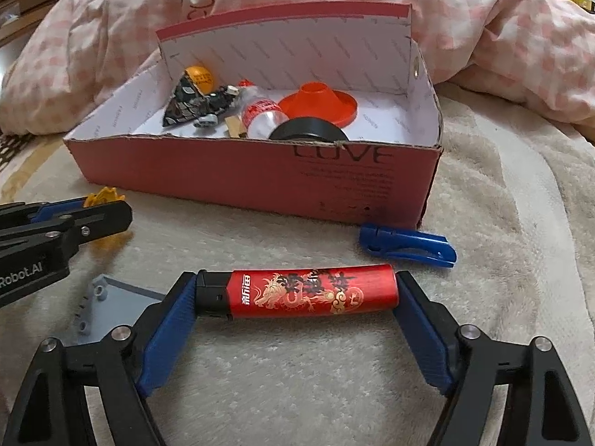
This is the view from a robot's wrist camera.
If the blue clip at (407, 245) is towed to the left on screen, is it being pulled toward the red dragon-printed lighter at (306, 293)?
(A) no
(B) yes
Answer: B
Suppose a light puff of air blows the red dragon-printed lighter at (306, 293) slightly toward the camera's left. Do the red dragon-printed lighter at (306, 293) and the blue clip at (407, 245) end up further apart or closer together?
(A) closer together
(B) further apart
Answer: B
